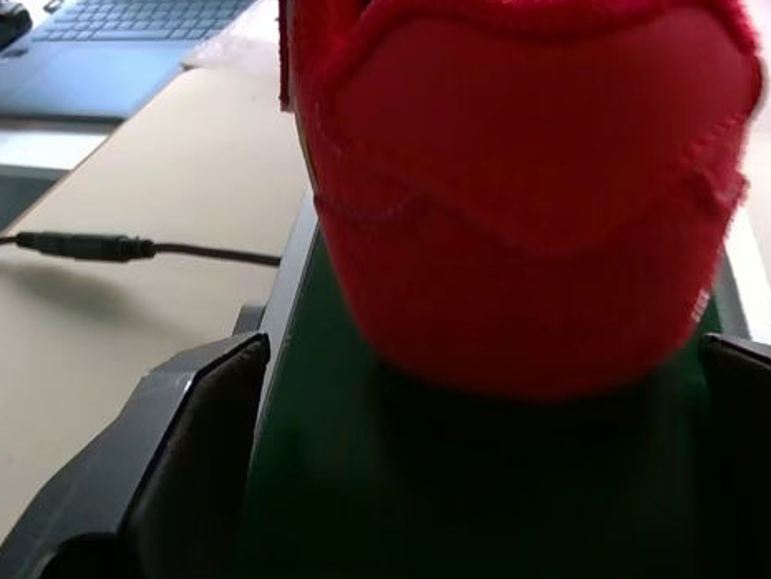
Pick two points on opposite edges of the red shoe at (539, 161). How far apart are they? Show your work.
Real span ~ 5.0 cm
Edges: (312, 161), (738, 161)
Span in pixels = 738 - 312 = 426 px
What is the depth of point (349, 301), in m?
0.09
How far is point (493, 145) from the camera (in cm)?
6.5
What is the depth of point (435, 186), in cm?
7.0
